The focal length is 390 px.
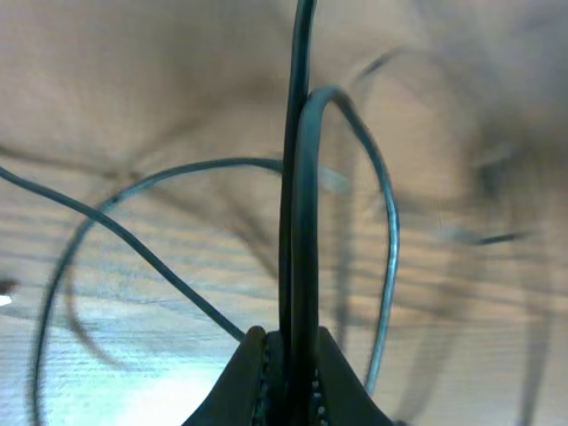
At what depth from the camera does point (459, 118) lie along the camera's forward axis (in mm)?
283

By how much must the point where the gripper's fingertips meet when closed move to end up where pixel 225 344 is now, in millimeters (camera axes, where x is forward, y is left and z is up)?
(140, 36, -47)

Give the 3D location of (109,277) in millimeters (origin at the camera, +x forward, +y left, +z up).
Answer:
(216, 98, -36)

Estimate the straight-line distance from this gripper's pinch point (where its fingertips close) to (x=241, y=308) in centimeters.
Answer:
14.7

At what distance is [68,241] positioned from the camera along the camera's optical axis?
8.25 inches

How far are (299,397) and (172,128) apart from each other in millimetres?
183

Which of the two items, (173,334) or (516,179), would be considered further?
(516,179)

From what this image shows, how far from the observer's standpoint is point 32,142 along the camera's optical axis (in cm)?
20.4

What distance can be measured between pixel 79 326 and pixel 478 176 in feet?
0.937

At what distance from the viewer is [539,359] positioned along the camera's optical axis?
0.309 m

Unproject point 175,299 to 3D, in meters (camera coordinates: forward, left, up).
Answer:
(0.226, 0.063, -0.051)

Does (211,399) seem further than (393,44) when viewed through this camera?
No

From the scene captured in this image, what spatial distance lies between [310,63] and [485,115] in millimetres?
145

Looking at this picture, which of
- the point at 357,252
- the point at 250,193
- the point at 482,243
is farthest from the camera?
the point at 482,243

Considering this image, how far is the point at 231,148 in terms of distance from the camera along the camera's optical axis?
0.769 feet

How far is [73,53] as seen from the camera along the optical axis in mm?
209

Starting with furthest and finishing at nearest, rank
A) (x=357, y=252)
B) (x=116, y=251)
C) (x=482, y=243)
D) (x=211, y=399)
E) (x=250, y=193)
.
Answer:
(x=482, y=243)
(x=357, y=252)
(x=250, y=193)
(x=116, y=251)
(x=211, y=399)

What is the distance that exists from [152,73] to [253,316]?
0.512 feet

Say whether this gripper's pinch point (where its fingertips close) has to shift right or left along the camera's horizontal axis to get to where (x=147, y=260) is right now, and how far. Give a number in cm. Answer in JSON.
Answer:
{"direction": "left", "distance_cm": 7.9}

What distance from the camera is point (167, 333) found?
225mm

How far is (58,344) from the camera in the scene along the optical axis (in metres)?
0.209

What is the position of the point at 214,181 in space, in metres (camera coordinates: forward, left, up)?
(0.232, 0.042, 0.019)

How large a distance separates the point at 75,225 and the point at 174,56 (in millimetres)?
111

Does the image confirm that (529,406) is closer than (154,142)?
No

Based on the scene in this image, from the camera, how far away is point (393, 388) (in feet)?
0.884

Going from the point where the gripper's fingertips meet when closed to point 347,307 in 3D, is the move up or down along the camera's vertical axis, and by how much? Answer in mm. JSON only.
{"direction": "down", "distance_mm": 29}

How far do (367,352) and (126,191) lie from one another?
0.615 ft
